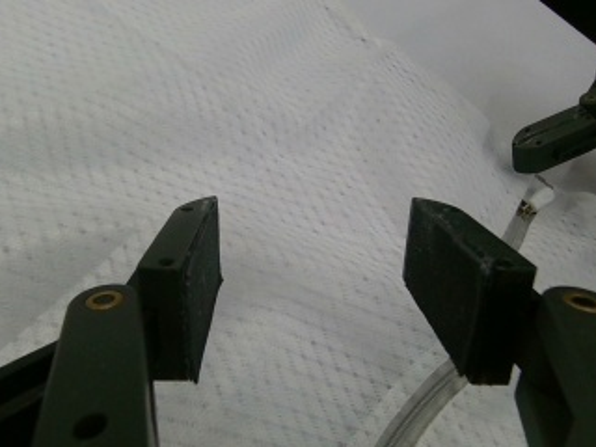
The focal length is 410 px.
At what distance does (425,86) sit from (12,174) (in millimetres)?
243

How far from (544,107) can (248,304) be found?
0.287 meters

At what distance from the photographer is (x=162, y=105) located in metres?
0.185

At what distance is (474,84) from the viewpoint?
29.7 cm

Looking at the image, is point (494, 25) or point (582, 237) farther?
point (494, 25)

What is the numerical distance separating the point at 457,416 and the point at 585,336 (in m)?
0.124

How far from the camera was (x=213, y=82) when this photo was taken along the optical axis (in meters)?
0.203

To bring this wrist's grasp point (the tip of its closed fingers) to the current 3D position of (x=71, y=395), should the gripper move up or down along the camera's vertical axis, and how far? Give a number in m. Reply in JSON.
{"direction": "down", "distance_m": 0.020}

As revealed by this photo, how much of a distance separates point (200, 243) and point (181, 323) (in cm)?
1.9

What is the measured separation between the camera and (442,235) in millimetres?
91

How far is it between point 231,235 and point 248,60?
10.9 centimetres

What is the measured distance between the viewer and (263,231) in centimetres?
17.4

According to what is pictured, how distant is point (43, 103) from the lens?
16.3 centimetres

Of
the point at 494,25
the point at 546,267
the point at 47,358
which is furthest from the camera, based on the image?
the point at 494,25

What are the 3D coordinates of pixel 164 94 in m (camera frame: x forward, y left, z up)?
(0.188, 0.063, 0.061)

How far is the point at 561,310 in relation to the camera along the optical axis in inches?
2.76

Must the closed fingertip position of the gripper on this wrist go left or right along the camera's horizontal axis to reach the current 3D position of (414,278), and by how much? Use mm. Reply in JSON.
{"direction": "right", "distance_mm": 27}

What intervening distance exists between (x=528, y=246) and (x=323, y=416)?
0.157 metres

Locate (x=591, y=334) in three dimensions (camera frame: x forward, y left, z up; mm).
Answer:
(65, -45, -17)

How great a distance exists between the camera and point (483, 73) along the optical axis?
309 mm

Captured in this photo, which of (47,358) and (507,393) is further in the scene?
(507,393)

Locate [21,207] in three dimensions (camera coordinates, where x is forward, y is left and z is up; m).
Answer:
(0.142, 0.101, 0.006)

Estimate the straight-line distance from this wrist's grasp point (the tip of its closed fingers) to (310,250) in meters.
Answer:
0.068

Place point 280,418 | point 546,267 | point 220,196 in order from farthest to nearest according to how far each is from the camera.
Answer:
point 546,267 → point 220,196 → point 280,418

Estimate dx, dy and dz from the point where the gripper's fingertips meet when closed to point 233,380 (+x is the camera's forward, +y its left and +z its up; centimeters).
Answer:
(3.0, 2.6, -5.4)

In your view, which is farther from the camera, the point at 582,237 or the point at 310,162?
the point at 582,237

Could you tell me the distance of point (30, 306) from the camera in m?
0.129
